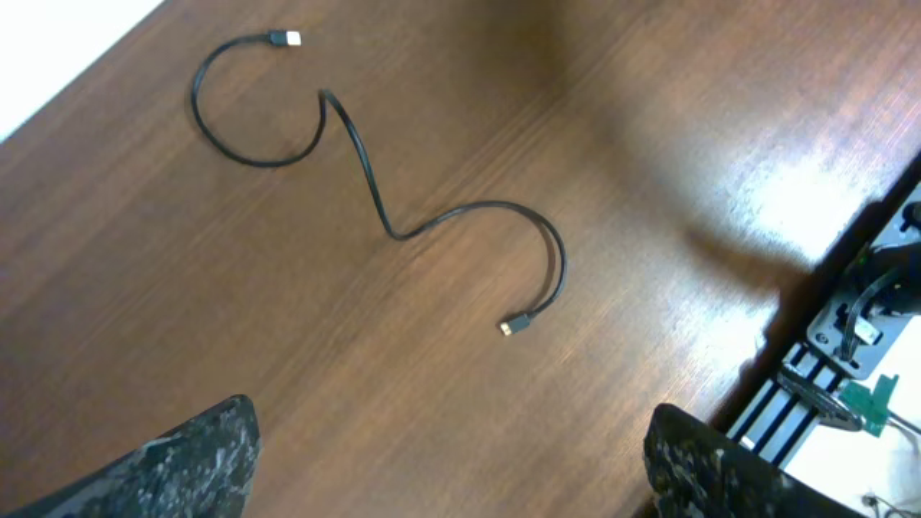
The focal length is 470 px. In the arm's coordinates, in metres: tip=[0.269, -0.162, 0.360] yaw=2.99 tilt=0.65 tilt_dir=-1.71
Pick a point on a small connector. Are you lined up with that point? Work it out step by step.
Small connector: pixel (520, 323)
Where the gripper would land if lowered straight down: (463, 365)
Error right in the picture ≈ 0.056 m
Error up in the picture ≈ 0.042 m
Picture right, in the arm's axes = (cos(yaw), sin(yaw)) = (cos(2.99), sin(2.99)) = (-0.989, 0.151)
Picture up, in the arm's axes = (-sin(yaw), cos(yaw)) = (-0.151, -0.989)
Move = error right × picture right + error up × picture up = 0.056 × (-0.989, 0.151) + 0.042 × (-0.151, -0.989) = (-0.062, -0.033) m
Goal = tip + move = (0.269, -0.162) + (-0.062, -0.033) = (0.207, -0.195) m
Length of the move = √((-0.062)² + (-0.033)²) = 0.070 m
Lined up (within 0.02 m)? 0.070 ≥ 0.02, so no
